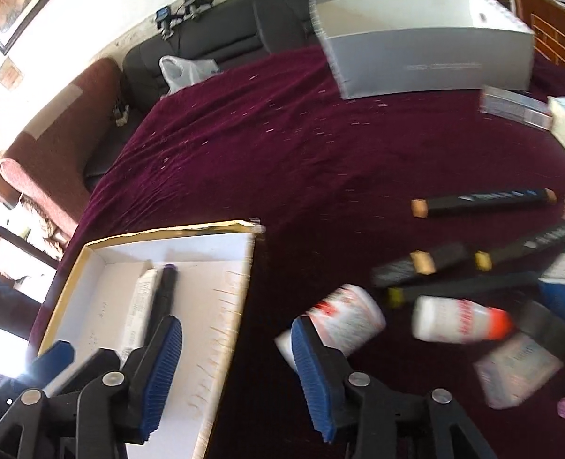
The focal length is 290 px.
Taking depth into account, the spot at pixel [0, 196] and the spot at pixel [321, 84] are 322 centimeters apart.
The spot at pixel [232, 325] lies at a distance from the spot at pixel [254, 376] of about 5 centimeters.
The estimated depth of the spot at pixel [254, 376] from the camera is 18 centimeters.
Relative to the camera, the spot at pixel [362, 65] sits at a depth of 29 centimeters.
When the spot at pixel [0, 196] and the spot at pixel [321, 84] are compared by camera distance, the farther is the spot at pixel [0, 196].
Between the spot at pixel [31, 278] and the spot at pixel [232, 325], the nearer to the camera turns out to be the spot at pixel [232, 325].
From the viewpoint of this photo, the spot at pixel [344, 417] is 6 centimeters away.
